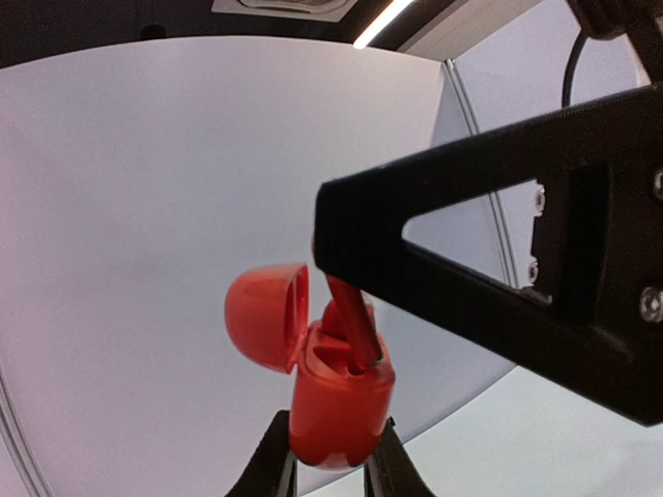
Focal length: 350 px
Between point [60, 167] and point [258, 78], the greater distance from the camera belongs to point [258, 78].
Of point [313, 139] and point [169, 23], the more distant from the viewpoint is point [169, 23].
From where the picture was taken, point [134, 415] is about 474 millimeters away.
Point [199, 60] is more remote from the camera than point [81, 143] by 105 millimeters.
